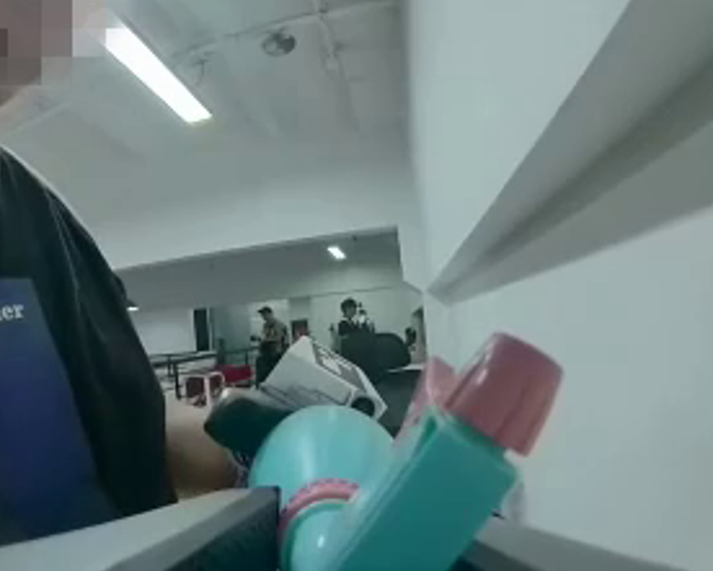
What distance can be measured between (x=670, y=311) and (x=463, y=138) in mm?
729

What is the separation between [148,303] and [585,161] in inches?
230.19

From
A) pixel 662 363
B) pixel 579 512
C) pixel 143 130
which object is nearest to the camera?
pixel 662 363

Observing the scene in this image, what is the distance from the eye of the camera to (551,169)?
0.670m

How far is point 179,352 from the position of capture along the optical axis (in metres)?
5.189

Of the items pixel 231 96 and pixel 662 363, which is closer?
pixel 662 363

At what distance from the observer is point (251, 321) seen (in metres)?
5.112

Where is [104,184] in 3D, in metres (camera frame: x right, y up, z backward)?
(-2.878, 1.204, -3.938)

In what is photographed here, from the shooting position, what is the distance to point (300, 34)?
90.81 inches

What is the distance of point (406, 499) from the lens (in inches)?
2.42

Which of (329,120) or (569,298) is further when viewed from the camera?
(329,120)

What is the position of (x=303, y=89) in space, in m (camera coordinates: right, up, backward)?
(-0.410, 1.590, -2.969)

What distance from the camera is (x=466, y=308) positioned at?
7.695 ft

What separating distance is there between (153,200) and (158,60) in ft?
7.460

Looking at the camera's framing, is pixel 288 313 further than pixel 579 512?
Yes

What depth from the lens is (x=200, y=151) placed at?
3.818 meters

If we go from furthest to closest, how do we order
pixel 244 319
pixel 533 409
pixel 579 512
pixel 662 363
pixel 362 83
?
1. pixel 244 319
2. pixel 362 83
3. pixel 579 512
4. pixel 662 363
5. pixel 533 409

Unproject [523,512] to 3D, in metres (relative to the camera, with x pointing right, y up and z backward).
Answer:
(0.627, -0.828, -1.254)

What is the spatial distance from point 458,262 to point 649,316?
1194mm

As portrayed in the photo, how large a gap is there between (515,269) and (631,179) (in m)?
0.734

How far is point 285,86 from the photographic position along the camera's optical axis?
9.530 ft

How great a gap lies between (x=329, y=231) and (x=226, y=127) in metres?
1.420

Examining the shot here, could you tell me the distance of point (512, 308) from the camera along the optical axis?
53.09 inches
